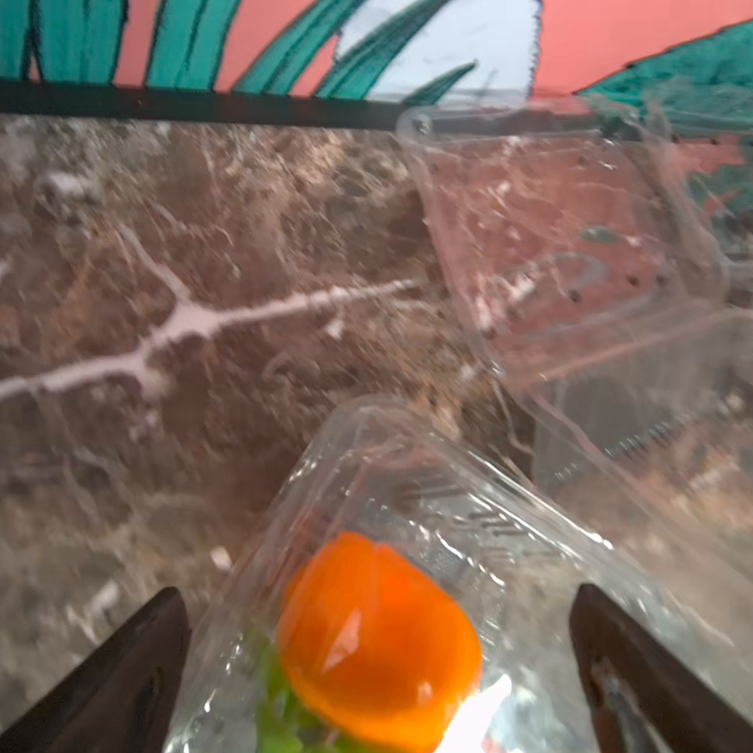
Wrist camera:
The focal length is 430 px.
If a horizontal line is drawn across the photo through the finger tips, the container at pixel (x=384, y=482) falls above it.
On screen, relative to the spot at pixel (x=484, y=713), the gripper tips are higher.
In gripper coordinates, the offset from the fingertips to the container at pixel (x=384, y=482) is 0.3 centimetres right, 3.3 centimetres down and 7.7 centimetres forward.
